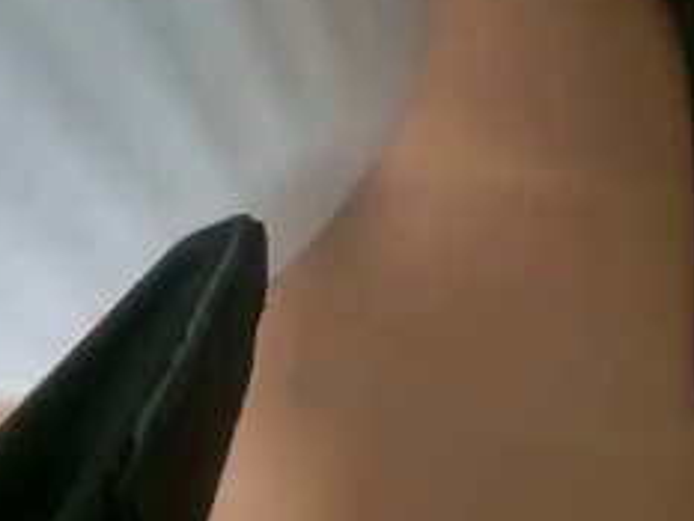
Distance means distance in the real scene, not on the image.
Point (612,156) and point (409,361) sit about 2.5 inches from each other.
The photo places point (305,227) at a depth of 8.1 inches.
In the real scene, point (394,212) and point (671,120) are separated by 2.6 inches, point to point.
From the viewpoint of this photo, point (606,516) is 6.9 inches away.
